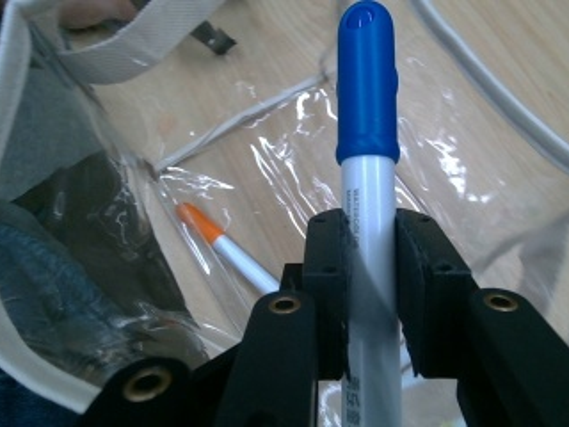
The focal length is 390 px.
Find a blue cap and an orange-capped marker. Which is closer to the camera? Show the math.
Blue cap: at (367, 80), depth ≈ 12.5 cm
Orange-capped marker: at (217, 242), depth ≈ 31.7 cm
Depths: 12.5 < 31.7
Answer: blue cap
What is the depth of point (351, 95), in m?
0.126
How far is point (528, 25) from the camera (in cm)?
43.6
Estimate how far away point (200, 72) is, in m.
0.382
